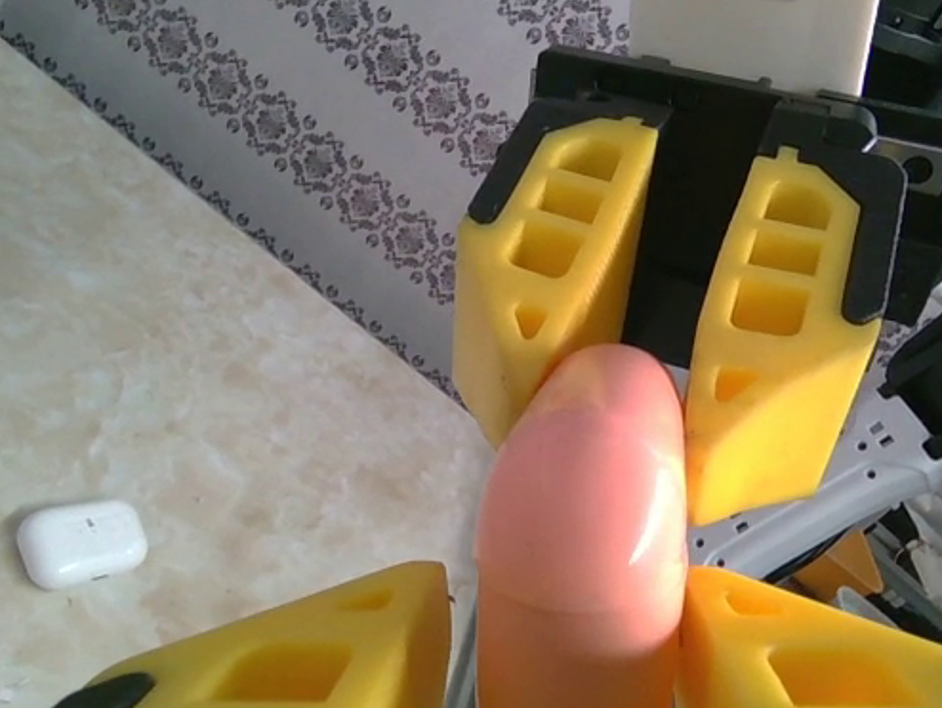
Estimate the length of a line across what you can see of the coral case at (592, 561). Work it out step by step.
True size ~ 2.2 cm
Endpoints: (477, 561), (687, 561)
Size in pixels = 687 - 477 = 210 px
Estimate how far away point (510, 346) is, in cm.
10.8
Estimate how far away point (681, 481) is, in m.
0.084
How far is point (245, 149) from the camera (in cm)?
76.3
